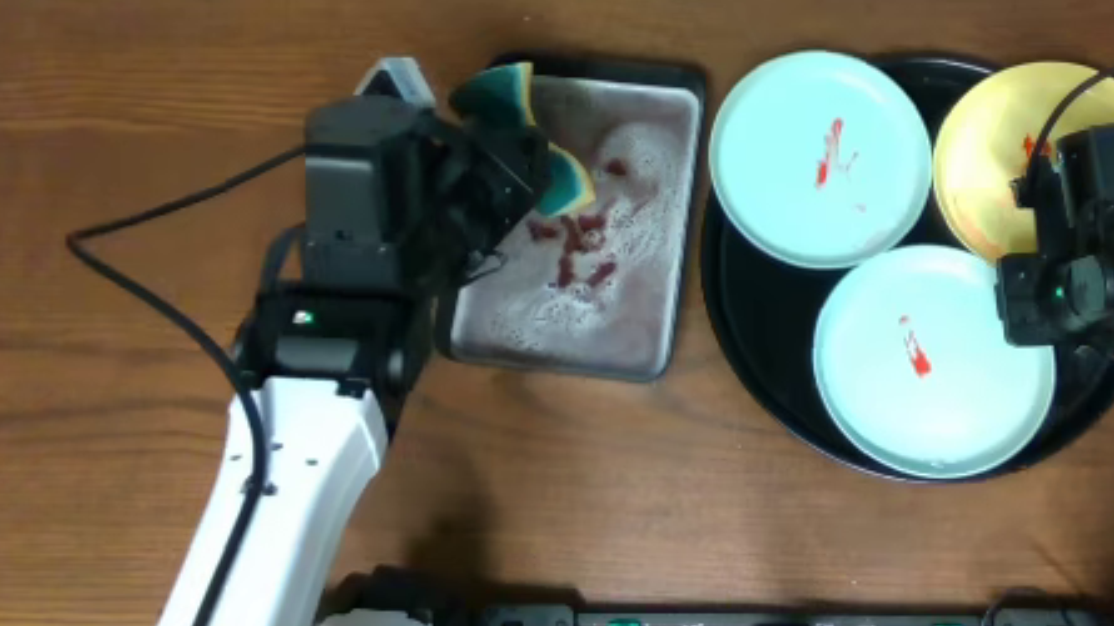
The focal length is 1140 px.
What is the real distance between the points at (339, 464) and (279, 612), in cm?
7.1
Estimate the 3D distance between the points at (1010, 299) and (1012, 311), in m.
0.009
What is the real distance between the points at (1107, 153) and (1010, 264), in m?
0.135
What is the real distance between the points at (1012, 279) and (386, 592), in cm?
46.3
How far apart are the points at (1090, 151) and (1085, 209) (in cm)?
3.7
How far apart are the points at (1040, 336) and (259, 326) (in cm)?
51.5
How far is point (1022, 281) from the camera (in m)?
0.808
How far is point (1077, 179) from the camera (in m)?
0.728
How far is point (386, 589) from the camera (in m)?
0.701
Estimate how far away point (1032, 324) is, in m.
0.803
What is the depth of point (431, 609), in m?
0.678
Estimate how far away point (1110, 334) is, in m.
0.808
